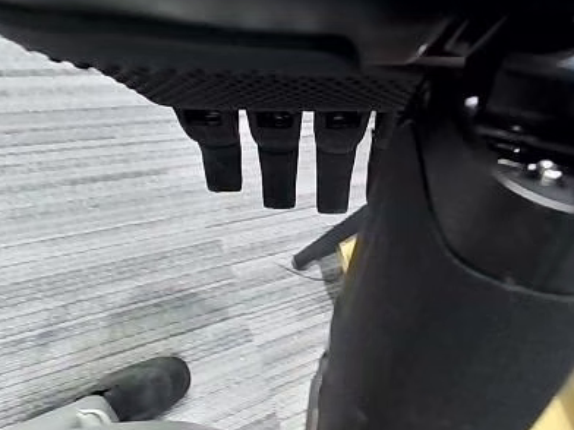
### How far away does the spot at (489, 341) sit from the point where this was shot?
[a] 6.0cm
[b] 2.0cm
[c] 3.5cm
[a] 6.0cm

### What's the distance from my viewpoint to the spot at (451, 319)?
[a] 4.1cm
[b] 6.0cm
[b] 6.0cm

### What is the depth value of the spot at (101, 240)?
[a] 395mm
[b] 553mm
[b] 553mm

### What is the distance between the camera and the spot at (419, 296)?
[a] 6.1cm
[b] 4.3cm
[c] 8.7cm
[a] 6.1cm

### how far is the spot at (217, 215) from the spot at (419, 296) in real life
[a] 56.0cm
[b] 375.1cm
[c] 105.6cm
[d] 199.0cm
[a] 56.0cm

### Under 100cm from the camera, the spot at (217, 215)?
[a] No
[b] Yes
[b] Yes

